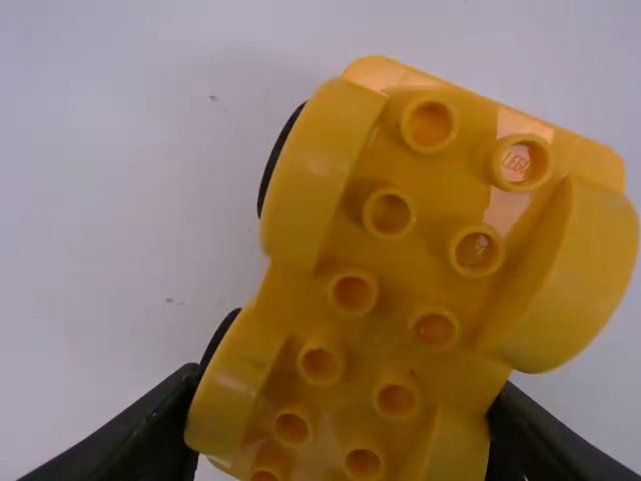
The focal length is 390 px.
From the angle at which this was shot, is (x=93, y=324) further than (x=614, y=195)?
Yes

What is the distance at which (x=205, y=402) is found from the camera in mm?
75

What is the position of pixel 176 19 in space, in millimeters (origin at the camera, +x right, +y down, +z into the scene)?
(-52, -76, 131)

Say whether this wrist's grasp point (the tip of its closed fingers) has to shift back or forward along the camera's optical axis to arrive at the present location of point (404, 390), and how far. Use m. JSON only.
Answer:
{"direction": "back", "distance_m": 0.019}

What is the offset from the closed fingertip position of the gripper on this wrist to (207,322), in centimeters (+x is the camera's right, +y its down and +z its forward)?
(-4.4, -0.7, 4.5)

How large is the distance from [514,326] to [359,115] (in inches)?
1.67

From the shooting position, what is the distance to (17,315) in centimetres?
15.3

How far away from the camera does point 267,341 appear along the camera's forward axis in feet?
0.25

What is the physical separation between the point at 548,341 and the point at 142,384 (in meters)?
0.14

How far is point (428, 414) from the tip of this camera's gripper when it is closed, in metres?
0.03

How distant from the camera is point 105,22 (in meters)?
0.14

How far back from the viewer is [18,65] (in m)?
0.14

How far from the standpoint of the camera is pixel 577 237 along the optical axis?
60 millimetres

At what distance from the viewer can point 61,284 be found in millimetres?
148

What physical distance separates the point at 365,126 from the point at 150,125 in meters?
0.10

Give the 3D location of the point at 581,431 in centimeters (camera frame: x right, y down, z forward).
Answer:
(7.9, 5.9, 12.2)

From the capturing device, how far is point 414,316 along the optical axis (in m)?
0.07

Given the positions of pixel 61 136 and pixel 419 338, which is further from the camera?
pixel 61 136

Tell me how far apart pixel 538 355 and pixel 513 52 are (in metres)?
0.09

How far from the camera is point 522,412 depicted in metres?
0.07

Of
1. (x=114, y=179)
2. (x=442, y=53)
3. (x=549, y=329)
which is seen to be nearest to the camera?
(x=549, y=329)

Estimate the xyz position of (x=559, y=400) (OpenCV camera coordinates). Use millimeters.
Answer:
(72, 49, 122)

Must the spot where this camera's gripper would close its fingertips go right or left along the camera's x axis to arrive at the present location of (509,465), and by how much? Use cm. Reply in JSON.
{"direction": "right", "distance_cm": 3.5}

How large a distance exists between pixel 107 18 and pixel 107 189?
0.06m

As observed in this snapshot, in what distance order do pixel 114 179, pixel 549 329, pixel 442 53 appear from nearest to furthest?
pixel 549 329 → pixel 442 53 → pixel 114 179

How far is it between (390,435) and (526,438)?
1.00 inches
